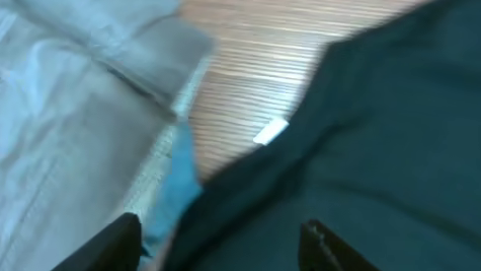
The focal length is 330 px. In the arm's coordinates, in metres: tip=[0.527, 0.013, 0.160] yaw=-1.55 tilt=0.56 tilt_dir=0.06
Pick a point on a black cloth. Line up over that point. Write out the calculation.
Black cloth: pixel (404, 160)
Going straight down, the gripper lands at: (225, 179)
Gap right in the image ≈ 0.136 m
Gap up in the image ≈ 0.016 m
Image right, in the arm's axes = (cos(yaw), sin(yaw)) = (cos(-1.55), sin(-1.55)) = (0.021, -1.000)
Image up, in the arm's axes = (-sin(yaw), cos(yaw)) = (1.000, 0.021)
Move = gap right × image right + gap up × image up = 0.136 × (0.021, -1.000) + 0.016 × (1.000, 0.021) = (0.019, -0.136) m
Goal = tip + move = (0.527, 0.013) + (0.019, -0.136) = (0.546, -0.123) m
Length of the move = √(0.019² + (-0.136)²) = 0.137 m
Lined up before the move (within 0.02 m)? 0.137 ≥ 0.02, so no
